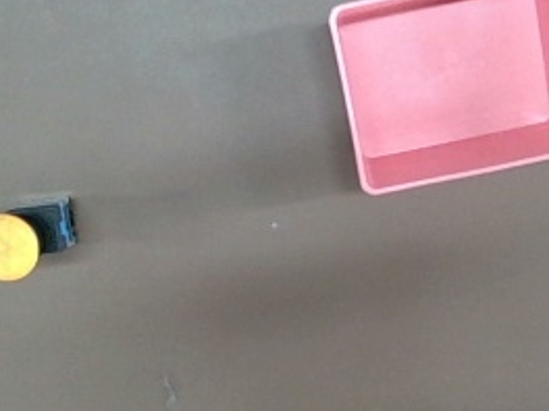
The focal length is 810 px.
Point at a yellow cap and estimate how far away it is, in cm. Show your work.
Location: (7, 248)
Opposite edges: (5, 214), (5, 281)
Span in pixels = 281 - 214 = 67 px
True span ~ 3.8 cm
Distance = focal length * true span / span in pixels = 810 * 3.8 / 67 = 45.9 cm
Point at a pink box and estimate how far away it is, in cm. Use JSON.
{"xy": [468, 75], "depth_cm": 52.0}
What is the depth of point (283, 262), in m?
0.545
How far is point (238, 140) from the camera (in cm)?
52.5
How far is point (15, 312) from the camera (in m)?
0.546
